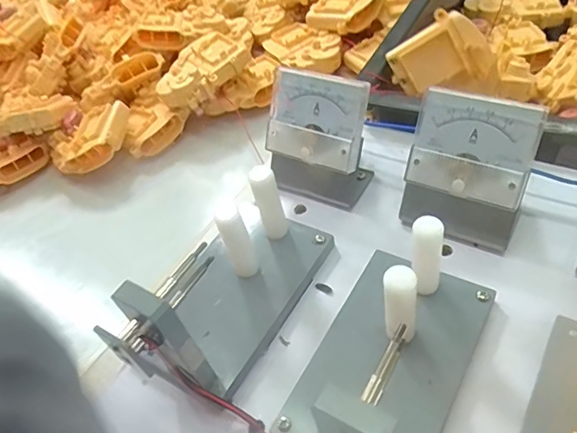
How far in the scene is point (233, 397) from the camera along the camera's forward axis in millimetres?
254

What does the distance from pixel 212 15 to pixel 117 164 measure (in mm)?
213

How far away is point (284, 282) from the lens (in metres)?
0.295

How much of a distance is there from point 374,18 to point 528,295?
0.388 metres

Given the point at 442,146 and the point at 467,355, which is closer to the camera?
the point at 467,355

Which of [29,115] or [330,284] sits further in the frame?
[29,115]

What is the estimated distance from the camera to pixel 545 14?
0.516 metres

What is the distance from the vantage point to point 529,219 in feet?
0.980

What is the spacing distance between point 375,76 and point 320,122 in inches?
3.98

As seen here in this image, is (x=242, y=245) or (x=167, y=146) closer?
(x=242, y=245)

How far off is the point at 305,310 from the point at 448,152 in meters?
0.123

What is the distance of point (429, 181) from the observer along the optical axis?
285mm

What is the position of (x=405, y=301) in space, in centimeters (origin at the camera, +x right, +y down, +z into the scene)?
(5.3, 3.9, 22.4)

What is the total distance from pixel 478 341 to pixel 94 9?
2.161 feet

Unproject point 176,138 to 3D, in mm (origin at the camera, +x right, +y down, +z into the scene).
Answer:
(-119, -83, 524)

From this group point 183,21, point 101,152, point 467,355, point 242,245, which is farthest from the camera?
point 183,21

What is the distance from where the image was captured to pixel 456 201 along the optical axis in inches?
11.33

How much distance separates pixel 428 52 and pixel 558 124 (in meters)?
0.111

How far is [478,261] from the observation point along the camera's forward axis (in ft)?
0.935

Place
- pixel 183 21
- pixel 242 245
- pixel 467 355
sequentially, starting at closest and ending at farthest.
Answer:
pixel 467 355, pixel 242 245, pixel 183 21

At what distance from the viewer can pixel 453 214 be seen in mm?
290

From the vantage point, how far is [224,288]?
293 mm

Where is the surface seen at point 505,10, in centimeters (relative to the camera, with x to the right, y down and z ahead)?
(22.7, -21.6, 51.3)
